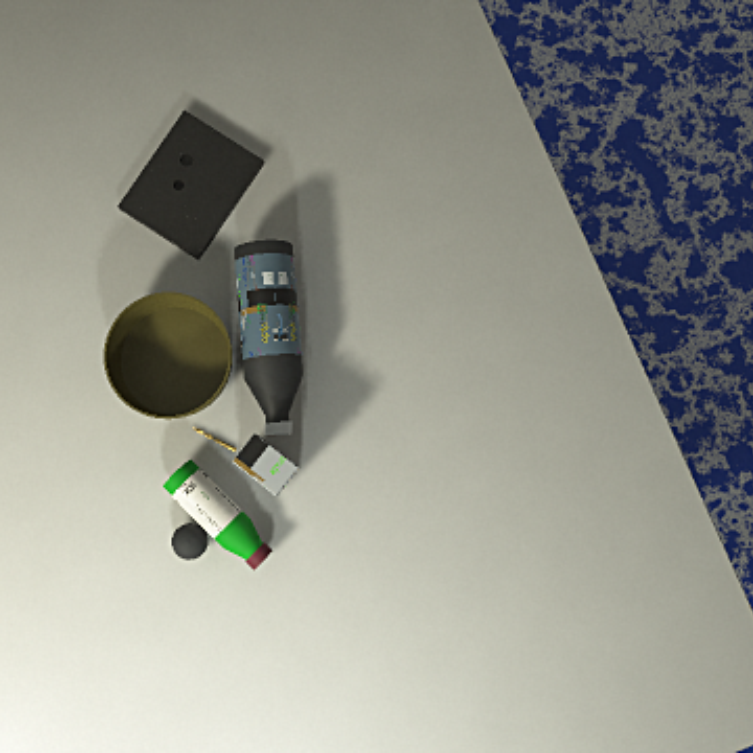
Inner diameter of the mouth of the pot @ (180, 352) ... 13.4 cm
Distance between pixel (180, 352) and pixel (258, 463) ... 17.9 cm
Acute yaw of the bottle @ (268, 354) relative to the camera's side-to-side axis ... 85 degrees
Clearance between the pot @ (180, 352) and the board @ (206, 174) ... 5.4 cm
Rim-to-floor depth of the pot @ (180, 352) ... 5.3 cm
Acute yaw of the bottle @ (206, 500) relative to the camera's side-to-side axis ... 44 degrees
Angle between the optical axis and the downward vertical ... 7 degrees
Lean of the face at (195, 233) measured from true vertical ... 89 degrees
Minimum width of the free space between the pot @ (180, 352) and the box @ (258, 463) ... 6.0 cm
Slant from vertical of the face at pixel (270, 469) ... 90 degrees
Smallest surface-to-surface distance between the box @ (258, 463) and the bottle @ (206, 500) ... 3.4 cm
